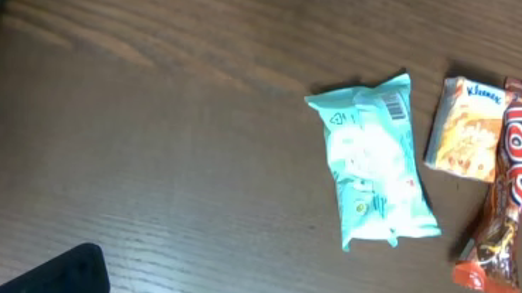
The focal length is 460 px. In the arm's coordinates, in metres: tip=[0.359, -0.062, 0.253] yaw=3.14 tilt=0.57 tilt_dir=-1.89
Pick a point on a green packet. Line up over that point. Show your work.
Green packet: at (365, 113)
Going straight down, the gripper lands at: (253, 180)
Error right in the picture ≈ 0.079 m
Error up in the picture ≈ 0.050 m
Picture right, in the arm's axes = (cos(yaw), sin(yaw)) = (cos(3.14), sin(3.14)) = (-1.000, 0.002)
Picture up, in the arm's axes = (-sin(yaw), cos(yaw)) = (-0.002, -1.000)
Move = error right × picture right + error up × picture up = 0.079 × (-1.000, 0.002) + 0.050 × (-0.002, -1.000) = (-0.079, -0.050) m
Goal = tip + move = (0.359, -0.062) + (-0.079, -0.050) = (0.280, -0.112) m
Length of the move = √((-0.079)² + (-0.050)²) = 0.093 m
Lined up to begin with (within 0.02 m)? 0.093 ≥ 0.02, so no
